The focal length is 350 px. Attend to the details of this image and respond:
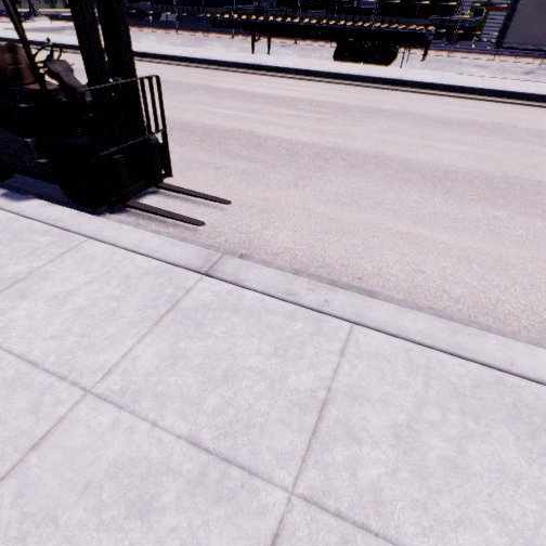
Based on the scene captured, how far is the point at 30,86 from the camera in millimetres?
4297

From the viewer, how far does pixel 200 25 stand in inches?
1076

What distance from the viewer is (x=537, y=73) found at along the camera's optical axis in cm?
1737

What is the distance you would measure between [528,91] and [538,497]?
1263cm

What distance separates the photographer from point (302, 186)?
201 inches

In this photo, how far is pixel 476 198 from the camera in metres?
5.07

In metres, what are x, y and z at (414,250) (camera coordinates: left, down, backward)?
(-1.53, -0.23, -3.86)

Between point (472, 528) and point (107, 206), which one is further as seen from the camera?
point (107, 206)

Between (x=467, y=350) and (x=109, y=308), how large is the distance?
8.22 feet

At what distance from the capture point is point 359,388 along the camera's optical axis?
206cm

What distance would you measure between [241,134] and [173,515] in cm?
668

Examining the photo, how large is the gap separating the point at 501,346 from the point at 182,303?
2.25 metres

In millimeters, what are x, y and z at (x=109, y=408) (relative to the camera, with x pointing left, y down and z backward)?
(905, 756, -1846)

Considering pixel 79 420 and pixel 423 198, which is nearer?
pixel 79 420

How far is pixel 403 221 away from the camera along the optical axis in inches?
173

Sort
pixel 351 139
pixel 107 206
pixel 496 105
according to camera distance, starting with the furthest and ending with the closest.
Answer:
pixel 496 105 → pixel 351 139 → pixel 107 206

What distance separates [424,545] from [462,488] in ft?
1.17

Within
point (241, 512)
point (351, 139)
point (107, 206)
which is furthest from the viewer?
point (351, 139)

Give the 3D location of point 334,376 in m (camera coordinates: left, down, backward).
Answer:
(-0.37, 0.64, -2.12)

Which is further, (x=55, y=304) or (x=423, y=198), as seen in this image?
(x=423, y=198)

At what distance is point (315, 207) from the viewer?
4586mm

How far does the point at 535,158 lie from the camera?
21.8 ft

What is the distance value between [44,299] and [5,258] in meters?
0.76
